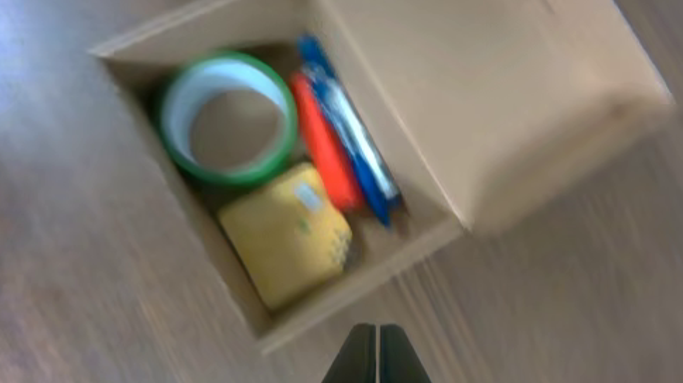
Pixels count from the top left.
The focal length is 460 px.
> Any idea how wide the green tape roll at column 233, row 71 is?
Close to 9.0 centimetres.
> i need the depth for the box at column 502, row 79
Somewhere near 29.2 centimetres.
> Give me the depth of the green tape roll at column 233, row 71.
33.1 centimetres or so.
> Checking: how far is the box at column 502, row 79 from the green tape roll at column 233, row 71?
Roughly 18.9 centimetres in a straight line.
